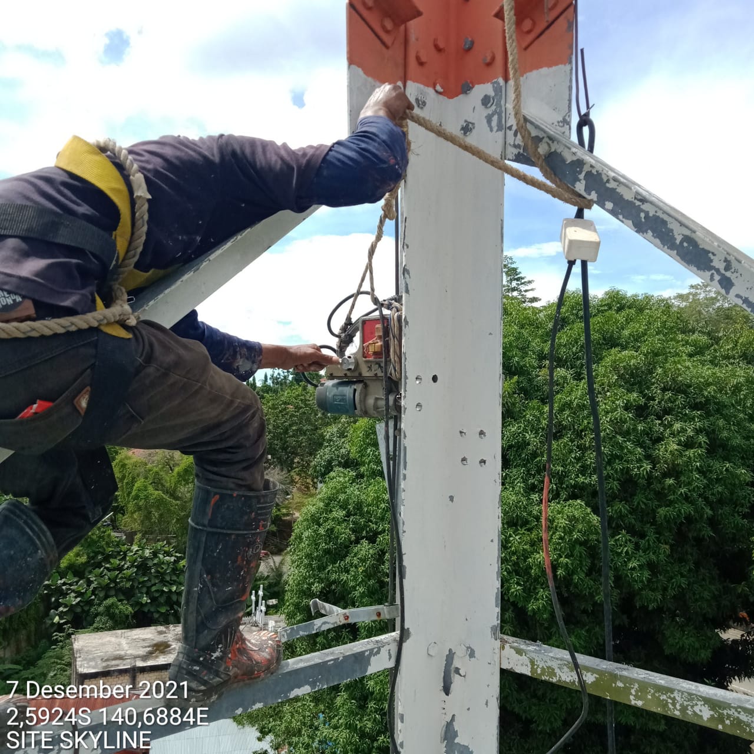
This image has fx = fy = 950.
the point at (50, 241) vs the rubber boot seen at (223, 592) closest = The point at (50, 241).
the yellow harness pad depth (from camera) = 1.59 meters.
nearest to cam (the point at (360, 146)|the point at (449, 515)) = The point at (360, 146).
